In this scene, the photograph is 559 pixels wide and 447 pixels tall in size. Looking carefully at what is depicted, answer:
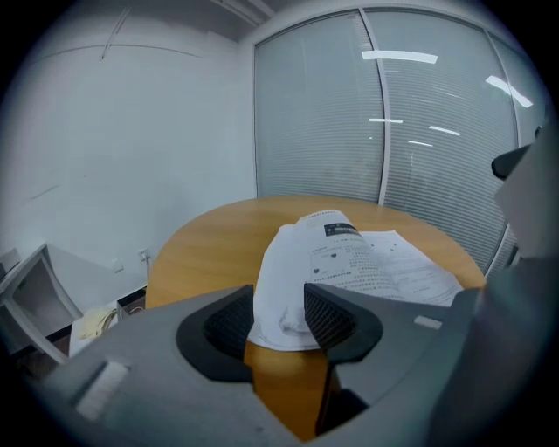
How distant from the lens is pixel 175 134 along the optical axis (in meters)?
0.787

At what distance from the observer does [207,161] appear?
1048 millimetres

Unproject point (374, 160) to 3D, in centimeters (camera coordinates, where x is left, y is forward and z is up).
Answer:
(-61.8, 69.8, 39.7)

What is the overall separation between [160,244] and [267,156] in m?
1.237

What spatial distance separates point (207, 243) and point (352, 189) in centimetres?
92.0

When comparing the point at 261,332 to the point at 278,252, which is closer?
the point at 261,332

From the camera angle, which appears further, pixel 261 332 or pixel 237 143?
pixel 237 143

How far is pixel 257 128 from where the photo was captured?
1.128 metres

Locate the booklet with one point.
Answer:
(366, 262)

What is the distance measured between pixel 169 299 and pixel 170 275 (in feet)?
0.199

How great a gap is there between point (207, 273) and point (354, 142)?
1.028 m

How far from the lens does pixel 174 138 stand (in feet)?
2.595

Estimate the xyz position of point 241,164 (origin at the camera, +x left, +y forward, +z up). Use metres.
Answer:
(0.385, 1.265, 0.586)

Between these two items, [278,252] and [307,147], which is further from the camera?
[307,147]

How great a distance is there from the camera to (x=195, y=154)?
959 millimetres

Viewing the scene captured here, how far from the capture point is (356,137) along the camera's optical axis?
0.712 meters

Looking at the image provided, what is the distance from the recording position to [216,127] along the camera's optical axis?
1.014 m

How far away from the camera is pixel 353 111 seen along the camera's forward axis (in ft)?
2.153
